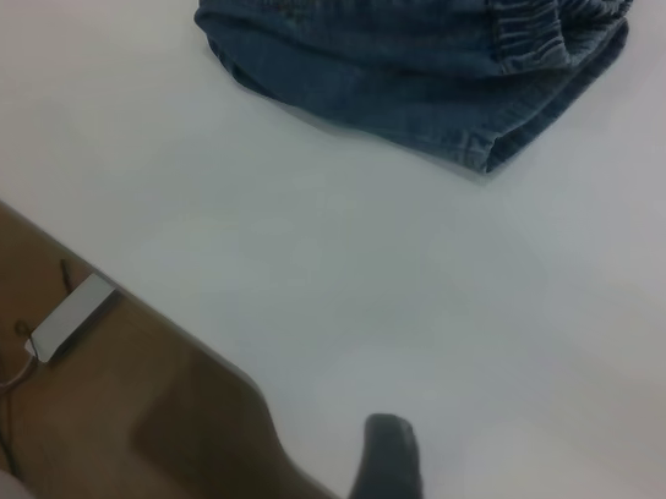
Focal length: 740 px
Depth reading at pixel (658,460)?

Somewhere near 41 cm.

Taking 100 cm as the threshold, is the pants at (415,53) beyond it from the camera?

Nope

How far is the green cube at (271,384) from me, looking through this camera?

I don't see the green cube anywhere in the frame.

